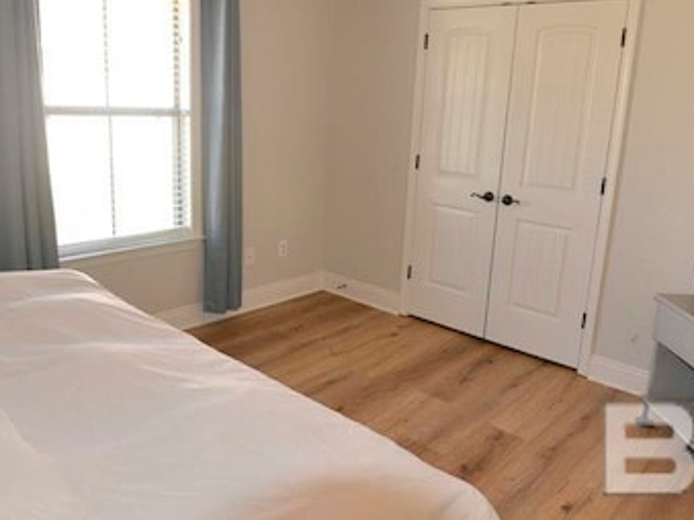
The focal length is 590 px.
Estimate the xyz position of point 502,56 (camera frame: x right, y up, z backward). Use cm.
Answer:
(93, 122, -348)

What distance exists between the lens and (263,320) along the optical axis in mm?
4099

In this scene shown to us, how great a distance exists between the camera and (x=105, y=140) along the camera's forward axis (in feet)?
10.9

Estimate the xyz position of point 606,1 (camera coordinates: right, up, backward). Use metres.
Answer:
(1.37, 1.37, -3.05)

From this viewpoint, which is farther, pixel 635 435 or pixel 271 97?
pixel 271 97

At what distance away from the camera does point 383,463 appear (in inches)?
54.4

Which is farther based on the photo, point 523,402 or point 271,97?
point 271,97

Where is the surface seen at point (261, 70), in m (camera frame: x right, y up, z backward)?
(-0.57, 1.26, -3.92)

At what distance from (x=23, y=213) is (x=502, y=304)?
2.73 metres

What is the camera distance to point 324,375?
3.33 m

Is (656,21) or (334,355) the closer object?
(656,21)

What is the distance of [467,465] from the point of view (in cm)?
257

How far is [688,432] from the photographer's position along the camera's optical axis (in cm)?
261

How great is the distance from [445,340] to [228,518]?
2.83 meters

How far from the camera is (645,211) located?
3.11m

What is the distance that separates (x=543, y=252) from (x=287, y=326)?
171 cm

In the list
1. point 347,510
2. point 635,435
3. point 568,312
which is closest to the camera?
point 347,510

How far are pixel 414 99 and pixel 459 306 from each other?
4.65 feet

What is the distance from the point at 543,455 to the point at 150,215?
8.37ft

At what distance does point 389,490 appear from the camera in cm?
131

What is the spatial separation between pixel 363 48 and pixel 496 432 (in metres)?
2.75

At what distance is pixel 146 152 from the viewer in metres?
3.52

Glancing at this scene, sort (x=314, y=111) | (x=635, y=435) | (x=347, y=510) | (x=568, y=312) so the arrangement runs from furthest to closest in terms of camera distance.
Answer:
1. (x=314, y=111)
2. (x=568, y=312)
3. (x=635, y=435)
4. (x=347, y=510)
